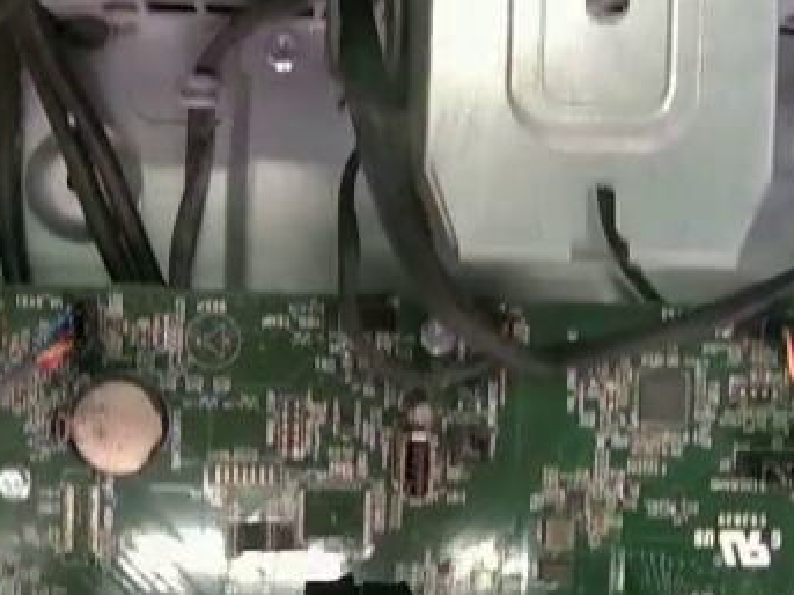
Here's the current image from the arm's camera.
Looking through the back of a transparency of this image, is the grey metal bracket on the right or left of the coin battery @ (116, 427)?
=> Left
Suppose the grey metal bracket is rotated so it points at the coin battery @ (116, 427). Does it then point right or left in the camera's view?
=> Left
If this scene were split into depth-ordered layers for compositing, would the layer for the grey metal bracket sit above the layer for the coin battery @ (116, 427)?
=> Yes
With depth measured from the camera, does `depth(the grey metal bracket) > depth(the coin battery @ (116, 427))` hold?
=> No
